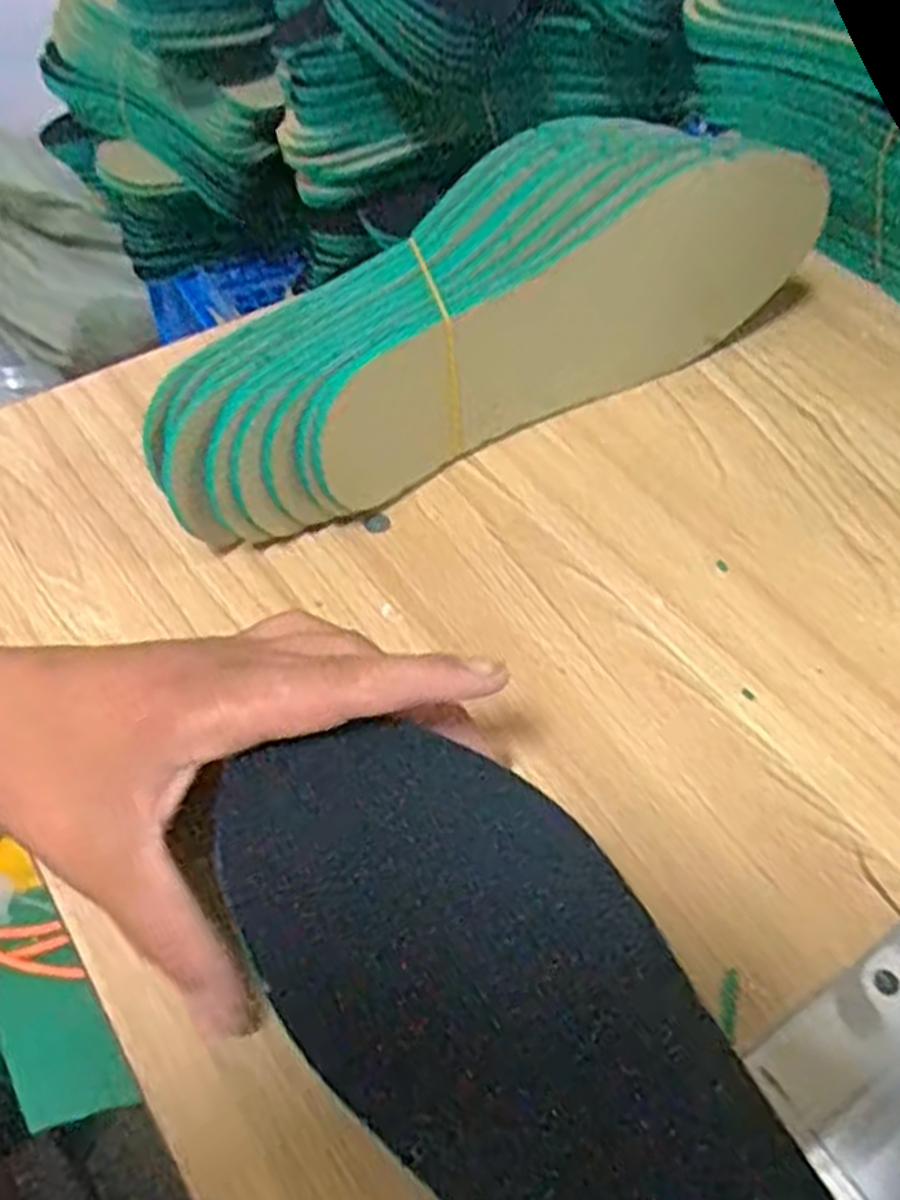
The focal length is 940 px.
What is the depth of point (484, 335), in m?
0.348
